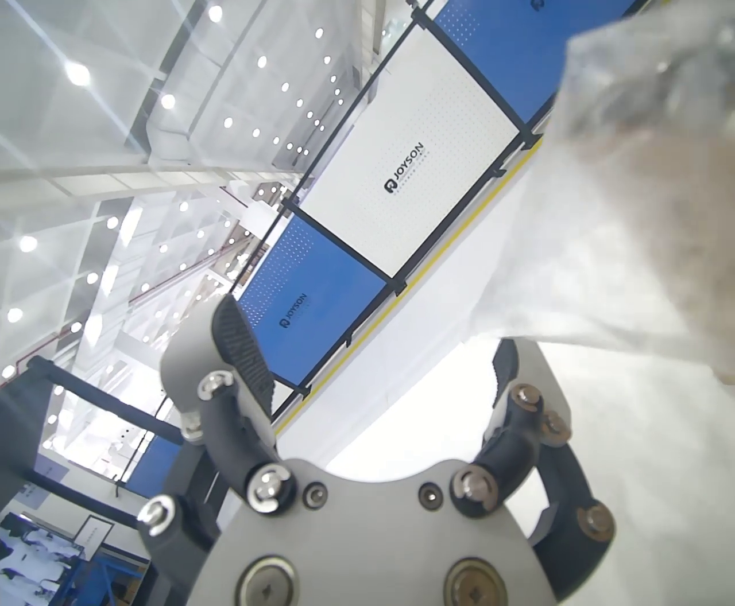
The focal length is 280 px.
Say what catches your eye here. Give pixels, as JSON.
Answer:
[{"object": "crumpled clear film strip", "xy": [621, 230]}]

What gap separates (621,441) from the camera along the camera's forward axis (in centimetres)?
15.0

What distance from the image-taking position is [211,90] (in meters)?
6.422

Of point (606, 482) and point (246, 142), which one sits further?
point (246, 142)

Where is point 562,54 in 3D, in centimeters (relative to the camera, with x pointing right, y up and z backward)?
(123.0, 163.0, -163.5)

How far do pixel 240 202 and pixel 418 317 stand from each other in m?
7.901

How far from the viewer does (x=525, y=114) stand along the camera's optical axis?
1.804 m

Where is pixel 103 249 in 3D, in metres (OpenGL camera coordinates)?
(-6.416, 1.241, -6.128)

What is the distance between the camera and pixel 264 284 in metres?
2.247

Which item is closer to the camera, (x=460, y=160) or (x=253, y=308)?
(x=460, y=160)

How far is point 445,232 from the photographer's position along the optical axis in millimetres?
2188

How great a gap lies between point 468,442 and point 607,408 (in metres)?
0.110

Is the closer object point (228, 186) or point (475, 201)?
point (475, 201)

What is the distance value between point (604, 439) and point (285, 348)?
2.547 metres

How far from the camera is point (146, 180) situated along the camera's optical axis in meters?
5.990

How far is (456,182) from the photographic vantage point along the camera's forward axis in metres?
1.992

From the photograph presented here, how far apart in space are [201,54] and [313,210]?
22.270ft

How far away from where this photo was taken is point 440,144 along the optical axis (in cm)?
188.4
